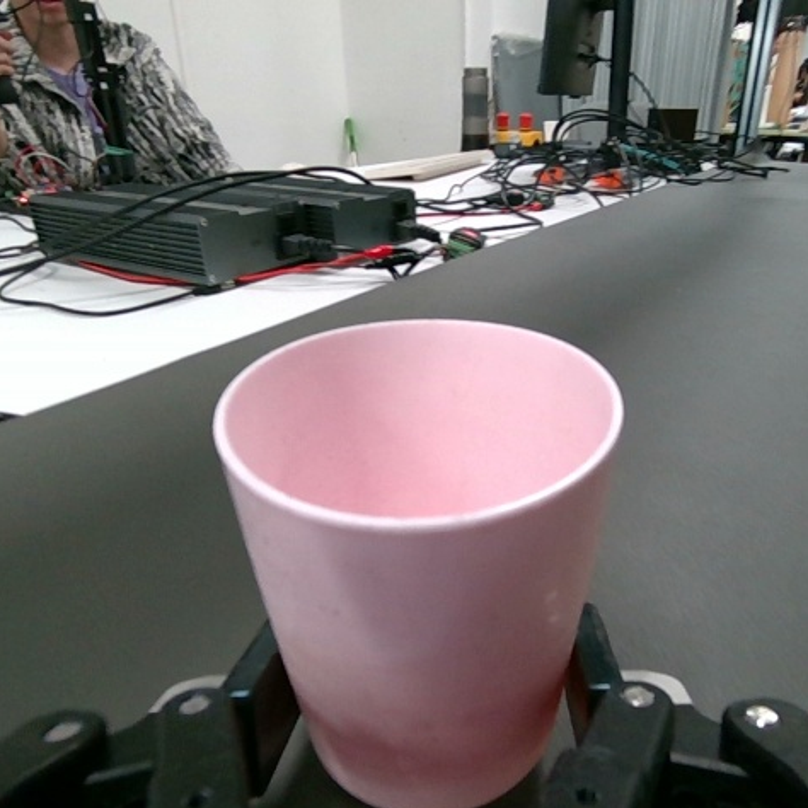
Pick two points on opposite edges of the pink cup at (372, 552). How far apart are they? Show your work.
Physical size ≈ 5.8 cm
Edges: (242, 527), (584, 595)
Size in the image = sqrt((584 - 242)^2 + (595 - 527)^2) = 349 px
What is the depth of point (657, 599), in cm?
20.1
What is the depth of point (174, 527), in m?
0.233
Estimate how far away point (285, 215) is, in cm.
57.8
